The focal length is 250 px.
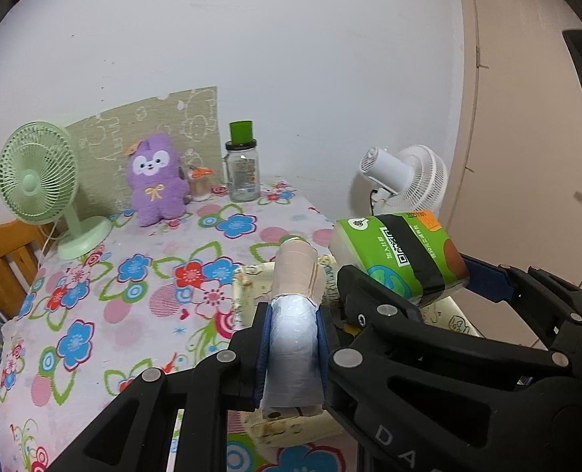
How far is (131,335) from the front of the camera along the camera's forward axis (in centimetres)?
26.4

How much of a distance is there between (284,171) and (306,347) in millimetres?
695

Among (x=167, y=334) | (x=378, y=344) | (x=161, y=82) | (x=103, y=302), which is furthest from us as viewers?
(x=161, y=82)

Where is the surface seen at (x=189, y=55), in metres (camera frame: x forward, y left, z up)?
(0.454, 0.251, 0.456)

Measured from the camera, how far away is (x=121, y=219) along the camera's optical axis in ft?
1.76

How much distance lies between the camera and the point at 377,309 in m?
0.08

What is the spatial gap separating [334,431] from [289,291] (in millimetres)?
104

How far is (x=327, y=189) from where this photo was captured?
2.760ft

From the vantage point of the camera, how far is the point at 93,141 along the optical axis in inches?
17.69

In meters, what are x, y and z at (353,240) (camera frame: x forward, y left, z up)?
(0.116, -0.030, -0.002)

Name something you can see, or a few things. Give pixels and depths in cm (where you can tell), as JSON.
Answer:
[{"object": "pack", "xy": [400, 255], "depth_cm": 11.3}, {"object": "green desk fan", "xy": [44, 183]}, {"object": "purple plush toy", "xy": [156, 181], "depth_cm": 48.2}, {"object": "floral tablecloth", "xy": [108, 287], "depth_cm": 33.5}, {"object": "green lid", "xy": [241, 132], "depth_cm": 49.9}, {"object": "small mushroom-lidded jar", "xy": [200, 183], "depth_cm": 56.9}]

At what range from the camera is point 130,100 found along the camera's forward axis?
1.473ft

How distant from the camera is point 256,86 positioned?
1.874 ft

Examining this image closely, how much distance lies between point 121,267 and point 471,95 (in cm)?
136.4

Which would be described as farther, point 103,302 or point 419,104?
point 419,104

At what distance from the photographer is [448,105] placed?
848 millimetres

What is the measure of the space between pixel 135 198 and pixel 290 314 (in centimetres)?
52.9

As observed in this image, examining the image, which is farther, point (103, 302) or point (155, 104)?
point (155, 104)
